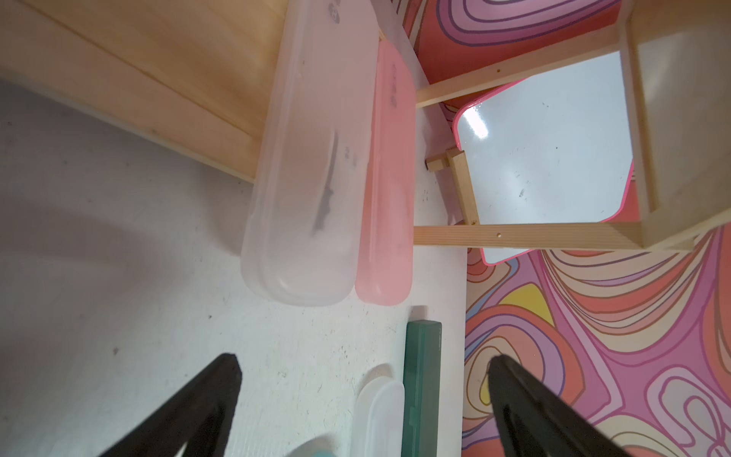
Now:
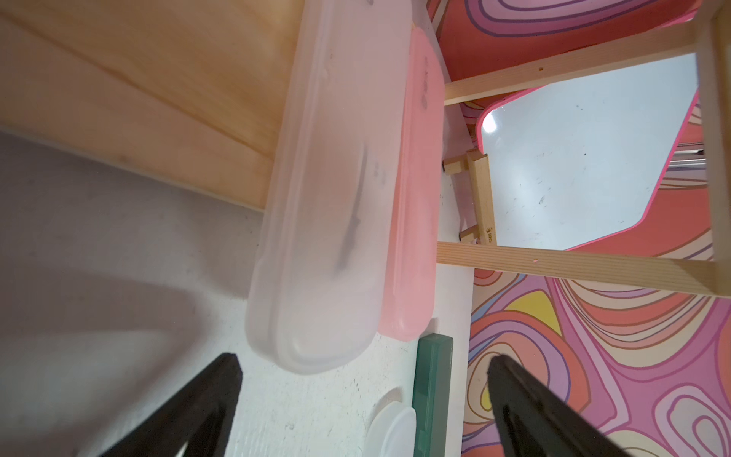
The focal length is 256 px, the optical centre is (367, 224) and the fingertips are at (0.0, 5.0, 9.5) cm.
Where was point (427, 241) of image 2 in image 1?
[402, 220]
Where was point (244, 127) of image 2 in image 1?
[239, 117]
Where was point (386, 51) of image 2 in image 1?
[353, 58]
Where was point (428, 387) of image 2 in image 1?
[416, 367]
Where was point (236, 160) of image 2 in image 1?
[233, 140]
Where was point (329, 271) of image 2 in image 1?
[307, 229]
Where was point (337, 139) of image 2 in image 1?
[311, 126]
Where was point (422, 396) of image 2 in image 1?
[411, 374]
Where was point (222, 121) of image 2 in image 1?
[222, 111]
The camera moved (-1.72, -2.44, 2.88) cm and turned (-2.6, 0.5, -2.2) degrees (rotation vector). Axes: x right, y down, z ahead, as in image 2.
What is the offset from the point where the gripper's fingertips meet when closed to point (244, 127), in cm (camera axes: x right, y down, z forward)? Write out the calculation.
In image 1: (239, 117)
Lens distortion: small, but non-square pixels can throw off triangulation
Estimated depth ≈ 9.2 cm
Right of the camera ≈ -4.4 cm
Down from the camera ≈ -3.3 cm
From the fingertips = (right, down, depth) - fingertips = (-4.4, -3.3, 9.2) - (0.0, 5.0, 9.5) = (-4.4, -8.3, -0.3) cm
Between the fingers? no
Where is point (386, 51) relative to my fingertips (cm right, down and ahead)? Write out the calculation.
In image 1: (353, 58)
Lens distortion: small
Without the rotation = (353, 58) rotated by (2.6, -0.5, 2.2) degrees = (357, 40)
Parallax in x = 357 - 386 = -29 px
Pixels from centre = 357 - 367 = -10 px
Depth = (focal length · move right - pixels from centre · move ahead) / parallax = (256 · (-1.72) - (-10) · 2.88) / (-29) = (-440.32 - (-28.8)) / (-29) = -411.52 / (-29) = 14.2 cm
Right of the camera ≈ 1.1 cm
Down from the camera ≈ -9.0 cm
From the fingertips = (right, down, depth) - fingertips = (1.1, -9.0, 14.2) - (0.0, 5.0, 9.5) = (1.1, -14.0, 4.7) cm
Between the fingers? no
